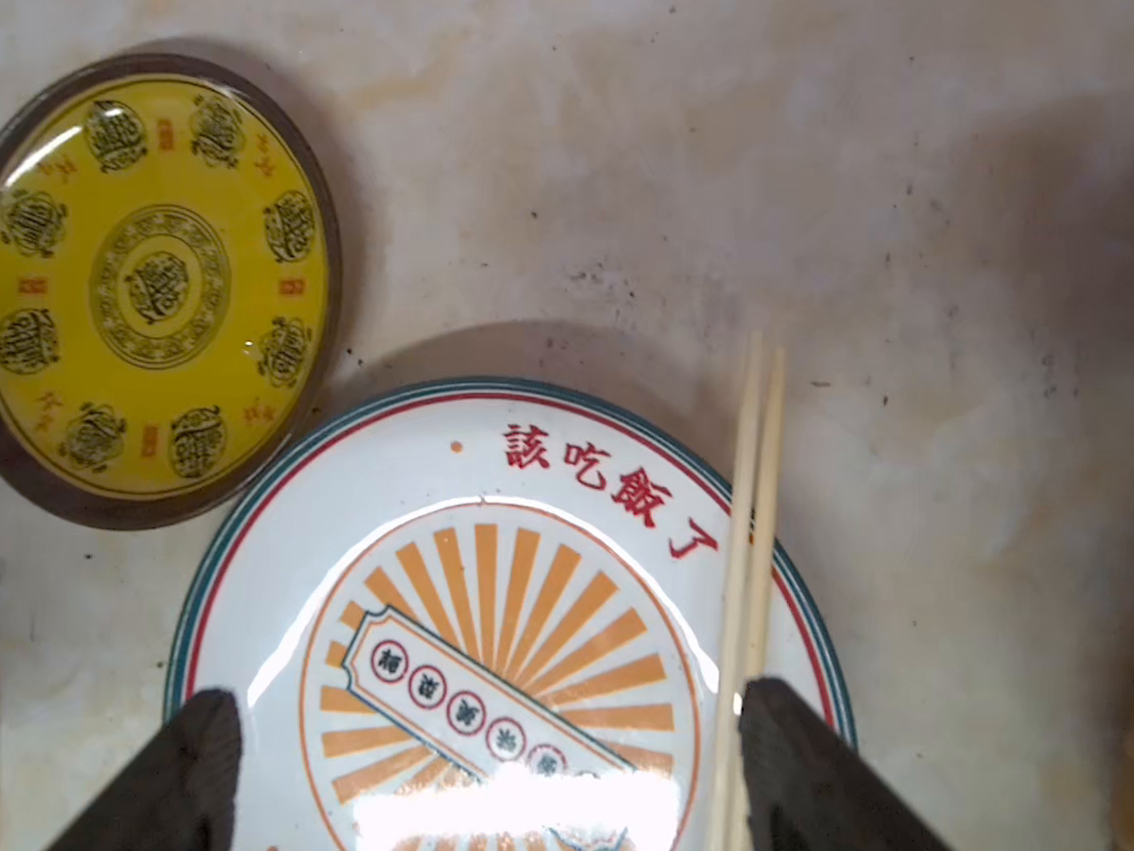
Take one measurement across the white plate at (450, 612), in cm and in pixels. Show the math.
Real size ≈ 17.3 cm
Edge pixels: (169, 678), (716, 678)
Size in the image = 716 − 169 = 547 px
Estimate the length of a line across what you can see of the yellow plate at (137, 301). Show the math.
Real size ≈ 15.9 cm
Edge pixels: (139, 54), (139, 527)
Size in the image = 527 − 54 = 473 px
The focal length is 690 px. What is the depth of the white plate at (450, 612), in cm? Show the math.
Depth = focal length × real size / size in the image = 690 × 17.3 / 547 = 21.8 cm
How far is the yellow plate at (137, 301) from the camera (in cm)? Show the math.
Depth = focal length × real size / size in the image = 690 × 15.9 / 473 = 23.2 cm
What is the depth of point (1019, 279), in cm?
20.8
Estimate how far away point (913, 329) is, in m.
0.212
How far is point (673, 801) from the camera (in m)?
0.208
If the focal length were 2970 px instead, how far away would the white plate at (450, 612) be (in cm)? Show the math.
Depth = focal length × real size / size in the image = 2970 × 17.3 / 547 = 93.9 cm
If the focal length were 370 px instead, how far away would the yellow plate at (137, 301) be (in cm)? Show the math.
Depth = focal length × real size / size in the image = 370 × 15.9 / 473 = 12.4 cm
